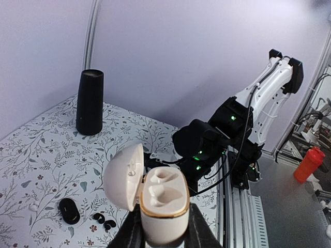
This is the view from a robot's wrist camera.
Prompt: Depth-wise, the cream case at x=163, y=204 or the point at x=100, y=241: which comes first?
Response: The cream case at x=163, y=204.

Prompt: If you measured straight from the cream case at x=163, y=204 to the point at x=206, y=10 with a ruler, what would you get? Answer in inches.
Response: About 27.9 in.

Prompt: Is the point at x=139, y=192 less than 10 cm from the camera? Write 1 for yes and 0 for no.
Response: 1

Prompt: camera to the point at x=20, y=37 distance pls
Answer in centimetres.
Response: About 37.4 cm.

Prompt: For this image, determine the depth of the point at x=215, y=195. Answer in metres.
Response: About 0.482 m.

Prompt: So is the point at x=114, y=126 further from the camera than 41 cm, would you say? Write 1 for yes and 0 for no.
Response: 1

